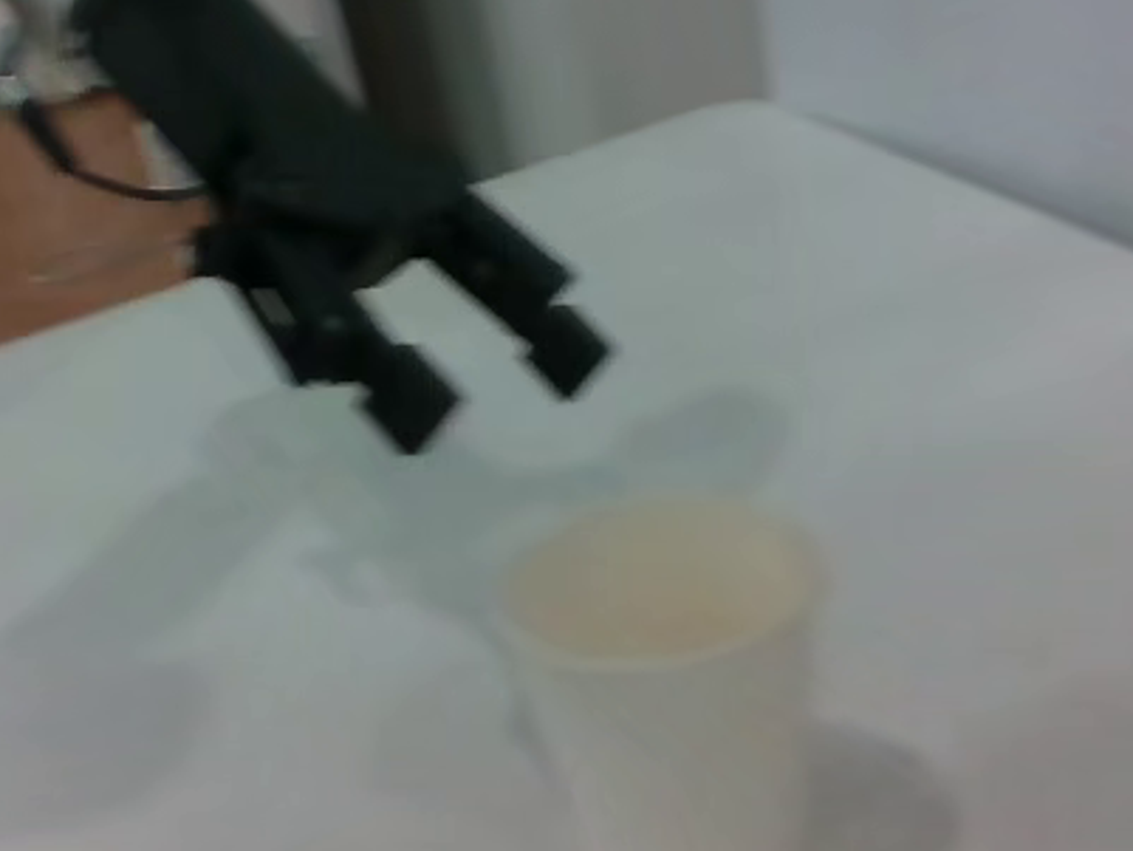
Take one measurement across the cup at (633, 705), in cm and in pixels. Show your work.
Real size ≈ 6.3 cm
Opposite edges: (530, 697), (809, 720)
Size in pixels = sqrt((809 - 530)^2 + (720 - 697)^2) = 280 px
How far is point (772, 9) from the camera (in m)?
0.850
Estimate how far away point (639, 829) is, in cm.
39.5
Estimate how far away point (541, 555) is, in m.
0.419
